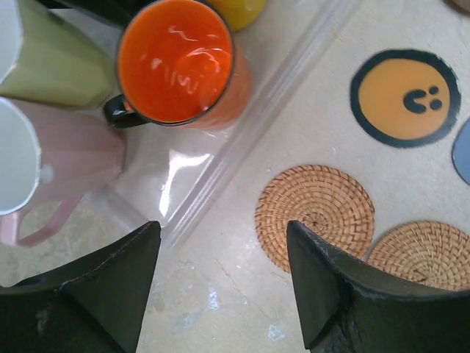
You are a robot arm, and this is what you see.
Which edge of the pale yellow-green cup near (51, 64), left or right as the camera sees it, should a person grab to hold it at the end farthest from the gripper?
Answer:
Left.
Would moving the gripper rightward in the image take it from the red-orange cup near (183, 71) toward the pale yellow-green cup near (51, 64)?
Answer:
No.
